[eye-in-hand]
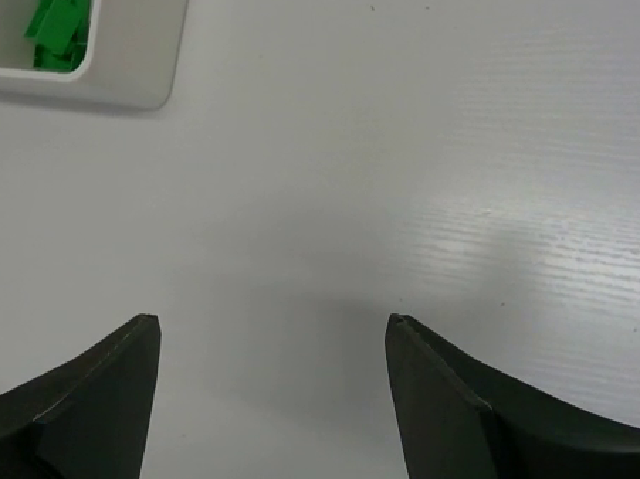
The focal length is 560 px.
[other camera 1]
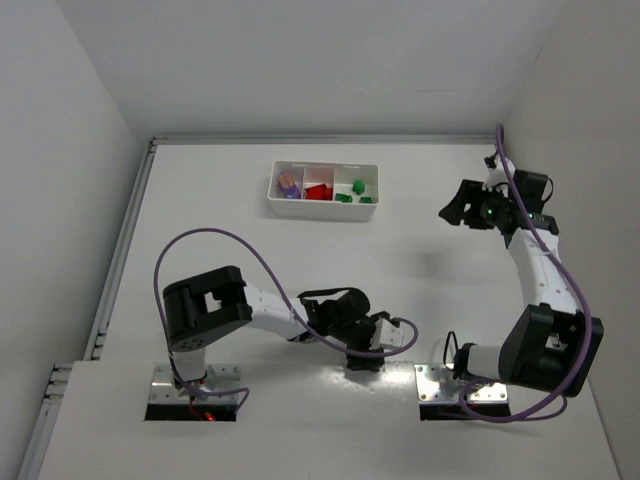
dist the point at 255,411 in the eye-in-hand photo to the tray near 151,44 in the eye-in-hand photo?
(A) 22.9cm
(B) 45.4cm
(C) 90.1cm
A
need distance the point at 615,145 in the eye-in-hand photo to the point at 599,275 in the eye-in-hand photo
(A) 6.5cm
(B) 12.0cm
A
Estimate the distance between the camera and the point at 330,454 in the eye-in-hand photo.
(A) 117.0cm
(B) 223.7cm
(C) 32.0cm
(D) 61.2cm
C
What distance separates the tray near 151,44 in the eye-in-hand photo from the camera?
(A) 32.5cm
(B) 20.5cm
A
